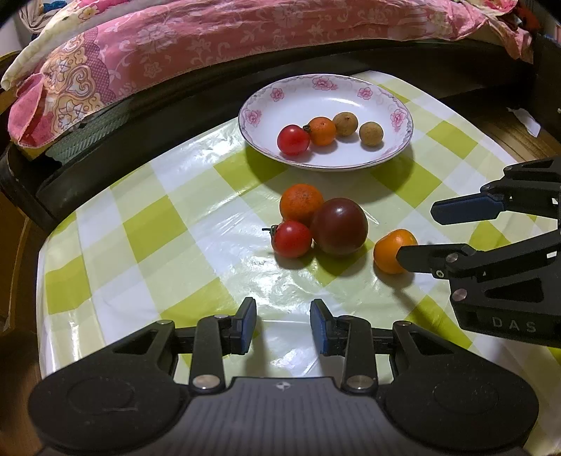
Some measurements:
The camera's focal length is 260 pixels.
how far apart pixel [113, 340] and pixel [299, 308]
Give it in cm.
14.9 cm.
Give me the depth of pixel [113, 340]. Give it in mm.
165 mm.
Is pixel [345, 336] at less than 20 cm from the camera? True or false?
True.
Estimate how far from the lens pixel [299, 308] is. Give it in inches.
6.9 in.
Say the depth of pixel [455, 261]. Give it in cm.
10.6 cm.
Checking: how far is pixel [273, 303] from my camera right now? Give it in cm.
17.9 cm.
